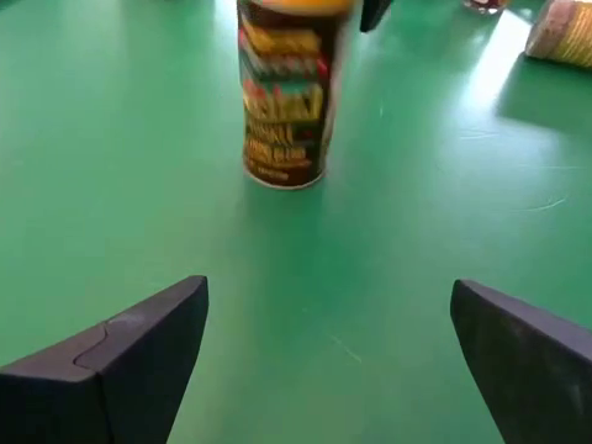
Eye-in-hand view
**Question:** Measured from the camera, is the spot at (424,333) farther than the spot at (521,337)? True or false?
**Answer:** True.

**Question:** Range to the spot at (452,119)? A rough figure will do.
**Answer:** 27cm.

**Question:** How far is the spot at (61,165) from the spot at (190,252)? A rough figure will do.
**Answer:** 10cm.

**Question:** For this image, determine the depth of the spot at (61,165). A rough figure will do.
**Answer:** 22cm.

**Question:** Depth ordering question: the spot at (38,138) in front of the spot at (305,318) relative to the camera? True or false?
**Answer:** False.

